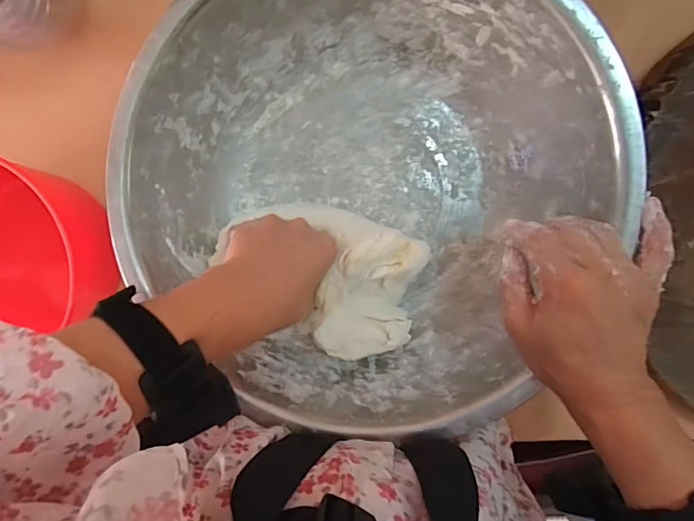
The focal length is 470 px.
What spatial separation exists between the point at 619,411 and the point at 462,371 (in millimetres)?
113

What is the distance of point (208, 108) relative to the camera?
37.8 centimetres

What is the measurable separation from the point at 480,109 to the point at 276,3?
180 millimetres

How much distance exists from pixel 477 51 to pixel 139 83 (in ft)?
0.813

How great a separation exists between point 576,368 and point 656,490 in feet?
0.225

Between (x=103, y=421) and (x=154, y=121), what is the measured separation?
0.220m

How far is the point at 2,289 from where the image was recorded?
444 millimetres

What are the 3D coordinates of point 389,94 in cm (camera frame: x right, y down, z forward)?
(3.4, -14.0, 40.0)

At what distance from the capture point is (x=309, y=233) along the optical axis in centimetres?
33.5

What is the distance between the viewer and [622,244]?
1.024 feet

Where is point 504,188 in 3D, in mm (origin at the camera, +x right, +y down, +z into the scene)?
(129, -60, 398)

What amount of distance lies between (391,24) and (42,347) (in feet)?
1.073

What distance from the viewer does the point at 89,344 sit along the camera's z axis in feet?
0.732

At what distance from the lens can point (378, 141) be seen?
40.7cm

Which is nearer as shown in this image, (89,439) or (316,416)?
(89,439)

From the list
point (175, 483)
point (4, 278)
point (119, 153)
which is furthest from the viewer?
point (4, 278)

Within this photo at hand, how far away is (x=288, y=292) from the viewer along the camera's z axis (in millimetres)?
313

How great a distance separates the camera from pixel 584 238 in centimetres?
29.9

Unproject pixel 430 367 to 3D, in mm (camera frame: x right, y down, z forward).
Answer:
(66, 86, 386)

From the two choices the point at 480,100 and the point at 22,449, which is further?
the point at 480,100

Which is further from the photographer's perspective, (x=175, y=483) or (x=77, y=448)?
(x=77, y=448)

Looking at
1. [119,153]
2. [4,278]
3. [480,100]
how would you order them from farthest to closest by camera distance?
1. [4,278]
2. [480,100]
3. [119,153]

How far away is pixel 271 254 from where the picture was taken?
0.316 metres
